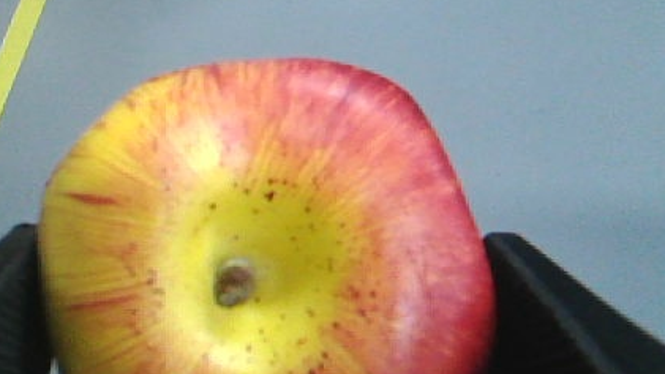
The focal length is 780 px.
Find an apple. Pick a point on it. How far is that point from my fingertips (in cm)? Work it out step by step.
Where the fingertips would meet: at (271, 286), depth ≈ 12.0 cm
Apple: at (267, 273), depth ≈ 10.4 cm
Forward = object depth - fingertip depth = 10.4 - 12.0 = -1.6 cm
Right of the fingertips ≈ 0.0 cm
Down from the fingertips ≈ -0.6 cm
Straight-line distance = sqrt(forward^2 + right^2 + down^2) = sqrt((-1.6)^2 + 0.0^2 + (-0.6)^2) = 1.7 cm
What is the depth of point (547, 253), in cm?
124.7
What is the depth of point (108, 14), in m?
1.632
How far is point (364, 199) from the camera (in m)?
0.104
